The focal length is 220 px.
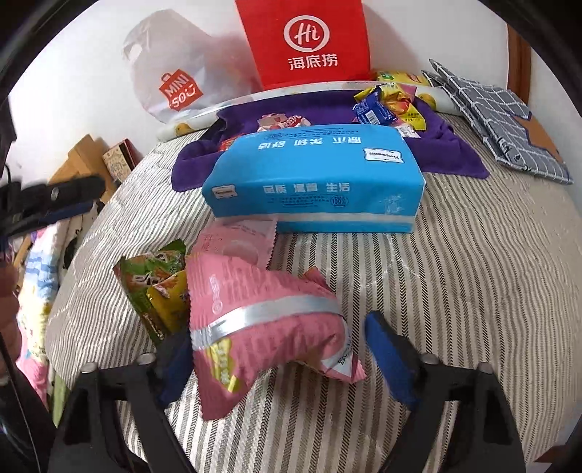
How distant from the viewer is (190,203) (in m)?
0.242

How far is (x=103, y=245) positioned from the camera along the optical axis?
0.250m

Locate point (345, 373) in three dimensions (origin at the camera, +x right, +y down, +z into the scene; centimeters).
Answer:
(2.7, 5.7, 9.2)

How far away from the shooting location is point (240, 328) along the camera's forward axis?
3.09 inches

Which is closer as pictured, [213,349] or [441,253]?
[213,349]

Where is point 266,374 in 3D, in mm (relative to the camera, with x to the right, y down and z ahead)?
(-13, 74, 121)

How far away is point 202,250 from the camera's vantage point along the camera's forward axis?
147mm

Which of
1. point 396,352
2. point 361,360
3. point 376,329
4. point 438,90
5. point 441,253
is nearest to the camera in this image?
point 396,352

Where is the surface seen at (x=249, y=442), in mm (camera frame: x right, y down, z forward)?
(-22, 112, 96)

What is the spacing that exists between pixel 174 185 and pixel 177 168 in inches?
0.98

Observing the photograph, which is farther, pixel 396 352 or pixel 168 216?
pixel 168 216

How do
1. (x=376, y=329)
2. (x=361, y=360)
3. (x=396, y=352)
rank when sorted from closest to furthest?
(x=396, y=352) < (x=376, y=329) < (x=361, y=360)

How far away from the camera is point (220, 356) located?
77 mm

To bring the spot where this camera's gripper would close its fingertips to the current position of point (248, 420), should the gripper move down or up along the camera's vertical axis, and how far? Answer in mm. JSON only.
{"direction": "down", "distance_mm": 63}

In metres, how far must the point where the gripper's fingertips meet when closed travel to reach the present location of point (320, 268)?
0.044

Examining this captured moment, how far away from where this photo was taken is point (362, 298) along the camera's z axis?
0.137 m

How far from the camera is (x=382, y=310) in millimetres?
130

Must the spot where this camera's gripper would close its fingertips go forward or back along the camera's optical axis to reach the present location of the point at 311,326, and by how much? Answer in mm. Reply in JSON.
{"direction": "back", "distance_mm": 47}

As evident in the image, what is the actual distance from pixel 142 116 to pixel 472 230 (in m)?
0.861

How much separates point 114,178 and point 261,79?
28.80 inches

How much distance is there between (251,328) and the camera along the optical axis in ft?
0.257

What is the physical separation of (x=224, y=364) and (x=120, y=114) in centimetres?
87.8

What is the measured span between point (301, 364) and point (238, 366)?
5.8cm

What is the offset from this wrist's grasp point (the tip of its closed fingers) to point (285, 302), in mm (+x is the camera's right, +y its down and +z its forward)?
(-2, -18, -45)

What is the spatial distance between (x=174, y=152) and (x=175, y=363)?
41.6cm

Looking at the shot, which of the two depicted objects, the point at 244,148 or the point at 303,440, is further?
the point at 244,148

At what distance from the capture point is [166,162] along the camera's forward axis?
35.1cm
